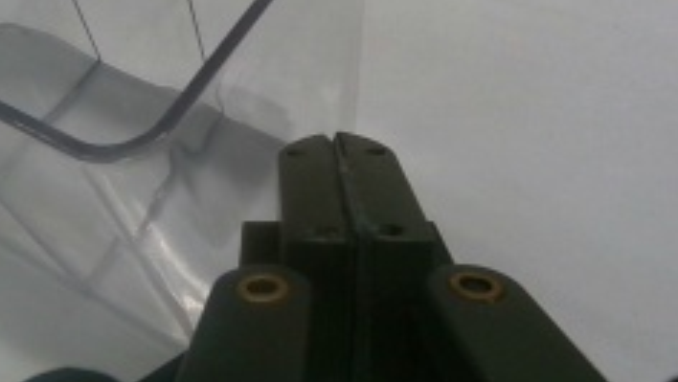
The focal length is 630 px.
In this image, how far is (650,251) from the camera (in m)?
0.151

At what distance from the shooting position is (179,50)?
0.610ft

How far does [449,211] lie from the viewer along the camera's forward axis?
0.513 feet

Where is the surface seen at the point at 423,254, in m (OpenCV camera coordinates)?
(0.010, 0.008, 0.080)

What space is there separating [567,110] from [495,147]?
0.92 inches

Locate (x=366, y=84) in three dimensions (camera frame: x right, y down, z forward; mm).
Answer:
(7, -30, 177)

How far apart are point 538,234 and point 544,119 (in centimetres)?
3.4

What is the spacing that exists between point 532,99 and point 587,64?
0.020 m

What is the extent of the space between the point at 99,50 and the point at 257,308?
0.145 metres

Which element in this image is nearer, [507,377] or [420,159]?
[507,377]

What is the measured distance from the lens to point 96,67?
181 millimetres

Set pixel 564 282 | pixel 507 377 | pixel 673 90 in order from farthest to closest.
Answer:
1. pixel 673 90
2. pixel 564 282
3. pixel 507 377

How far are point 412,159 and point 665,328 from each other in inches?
2.62

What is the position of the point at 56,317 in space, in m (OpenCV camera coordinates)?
(-0.066, 0.030, 0.142)

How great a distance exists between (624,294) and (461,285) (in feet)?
0.286

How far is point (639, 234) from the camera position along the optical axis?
0.153 meters

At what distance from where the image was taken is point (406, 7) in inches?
7.56

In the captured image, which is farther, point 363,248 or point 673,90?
point 673,90

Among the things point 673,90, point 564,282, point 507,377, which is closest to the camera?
point 507,377

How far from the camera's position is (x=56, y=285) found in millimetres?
146

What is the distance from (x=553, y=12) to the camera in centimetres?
18.9

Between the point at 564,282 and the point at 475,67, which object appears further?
the point at 475,67

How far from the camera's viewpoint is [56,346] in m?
0.139
